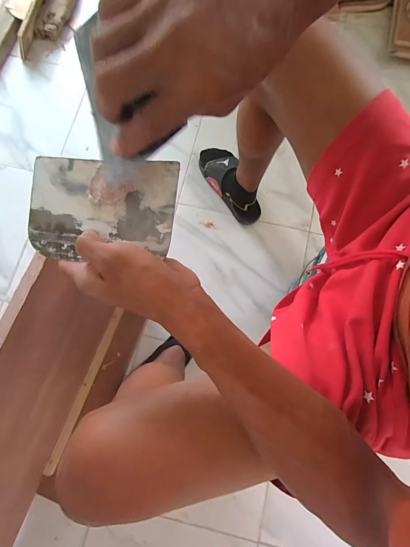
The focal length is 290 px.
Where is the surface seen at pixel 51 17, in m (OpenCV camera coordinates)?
(-0.482, -0.800, 0.896)

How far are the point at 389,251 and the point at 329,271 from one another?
11.7 centimetres

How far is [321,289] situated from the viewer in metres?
0.435

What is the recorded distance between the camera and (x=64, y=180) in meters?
0.269

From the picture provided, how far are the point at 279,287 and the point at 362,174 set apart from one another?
44.9 cm

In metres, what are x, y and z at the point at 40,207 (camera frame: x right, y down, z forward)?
(-0.158, -0.063, 0.274)

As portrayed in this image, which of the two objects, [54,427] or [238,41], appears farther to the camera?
[54,427]

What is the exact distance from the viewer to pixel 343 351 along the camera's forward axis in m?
0.332

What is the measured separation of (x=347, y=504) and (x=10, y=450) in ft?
1.948

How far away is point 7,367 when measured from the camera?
0.434 metres

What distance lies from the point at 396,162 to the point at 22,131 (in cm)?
102.5

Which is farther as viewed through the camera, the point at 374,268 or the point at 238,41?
the point at 374,268

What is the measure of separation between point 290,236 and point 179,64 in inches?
28.51

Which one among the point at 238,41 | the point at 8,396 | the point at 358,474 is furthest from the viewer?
the point at 8,396

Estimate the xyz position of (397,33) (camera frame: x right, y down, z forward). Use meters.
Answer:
(0.594, -0.740, 0.885)

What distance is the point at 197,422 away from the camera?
0.263 meters

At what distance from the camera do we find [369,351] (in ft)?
1.066

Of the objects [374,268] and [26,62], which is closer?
[374,268]

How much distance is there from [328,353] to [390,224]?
0.192 metres

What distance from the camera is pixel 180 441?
0.842ft

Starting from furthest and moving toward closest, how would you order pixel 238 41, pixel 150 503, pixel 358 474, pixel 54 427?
pixel 54 427, pixel 150 503, pixel 358 474, pixel 238 41

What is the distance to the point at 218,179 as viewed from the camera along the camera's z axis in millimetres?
809

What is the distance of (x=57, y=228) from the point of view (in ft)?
0.890
